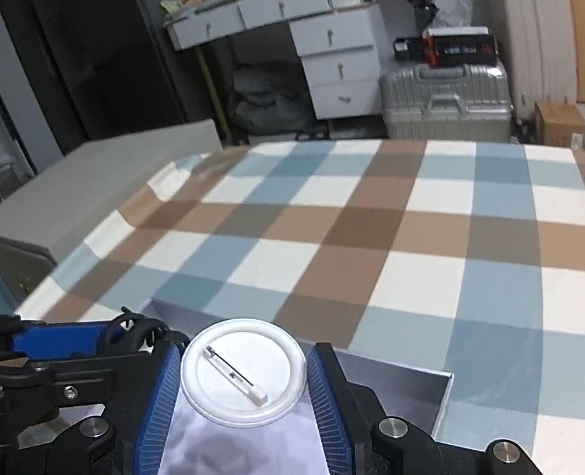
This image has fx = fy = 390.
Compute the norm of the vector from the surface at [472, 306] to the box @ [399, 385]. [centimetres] 11.6 cm
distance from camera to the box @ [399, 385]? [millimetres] 161 mm
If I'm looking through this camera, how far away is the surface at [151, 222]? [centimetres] 47.0 cm
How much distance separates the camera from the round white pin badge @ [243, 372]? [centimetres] 12.1 cm
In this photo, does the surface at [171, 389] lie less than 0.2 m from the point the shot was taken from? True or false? True
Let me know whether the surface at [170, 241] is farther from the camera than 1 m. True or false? False
